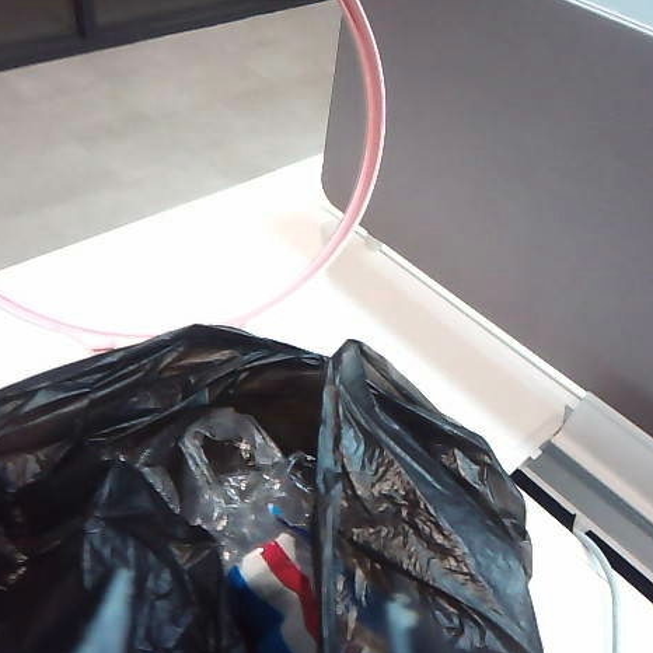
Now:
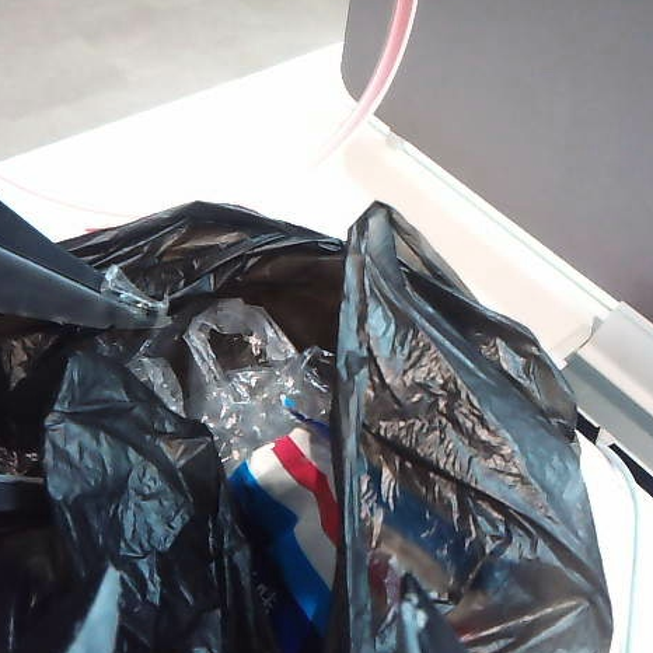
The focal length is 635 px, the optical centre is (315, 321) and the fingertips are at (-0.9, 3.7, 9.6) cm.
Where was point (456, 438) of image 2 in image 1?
[417, 542]
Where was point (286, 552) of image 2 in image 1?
[273, 648]
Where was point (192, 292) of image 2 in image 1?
[189, 405]
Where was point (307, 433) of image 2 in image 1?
[292, 538]
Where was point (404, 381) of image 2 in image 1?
[372, 493]
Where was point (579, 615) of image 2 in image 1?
out of view
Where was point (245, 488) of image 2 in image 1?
[237, 590]
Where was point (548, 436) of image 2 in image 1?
[494, 539]
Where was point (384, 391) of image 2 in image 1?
[356, 502]
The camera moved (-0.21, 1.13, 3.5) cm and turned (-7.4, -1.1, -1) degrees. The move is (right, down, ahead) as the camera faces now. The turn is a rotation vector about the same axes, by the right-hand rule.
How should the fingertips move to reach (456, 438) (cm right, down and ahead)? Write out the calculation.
Match in image 1: (417, 542)
Lens distortion: small
Corrected for the turn = (417, 542) rotated by (7.4, 1.1, 1) degrees = (423, 456)
Disparity in x = 423 - 456 = -33 px
Pixels from centre = 423 - 315 = 108 px
Depth = (focal length * move right - pixels from centre * move ahead) / disparity = (635 * (-0.21) - 108 * 3.5) / (-33) = (-133.35 - 378) / (-33) = -511.35 / (-33) = 15.5 cm
Right of the camera = (x - centre x) * depth / focal length = (456 - 315) * 15.5 / 635 = 3.4 cm
Down from the camera = (y - centre y) * depth / focal length = (438 - 321) * 15.5 / 635 = 2.9 cm
Offset = (right, down, depth) - fingertips = (3.4, 2.9, 15.5) - (-0.9, 3.7, 9.6) = (4.3, -0.8, 5.9) cm
Is that point where the fingertips would close? no
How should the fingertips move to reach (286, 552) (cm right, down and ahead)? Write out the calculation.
Match in image 1: (273, 648)
Lens distortion: small
Corrected for the turn = (273, 648) rotated by (7.4, 1.1, 1) degrees = (283, 549)
Disparity in x = 283 - 286 = -3 px, too small to triangulate
Depth by eye ≈ 16.9 cm
Right of the camera = (x - centre x) * depth / focal length = (286 - 315) * 16.9 / 635 = -0.8 cm
Down from the camera = (y - centre y) * depth / focal length = (552 - 321) * 16.9 / 635 = 6.1 cm
Offset = (right, down, depth) - fingertips = (-0.8, 6.1, 16.9) - (-0.9, 3.7, 9.6) = (0.1, 2.4, 7.3) cm
Is that point where the fingertips would close? no
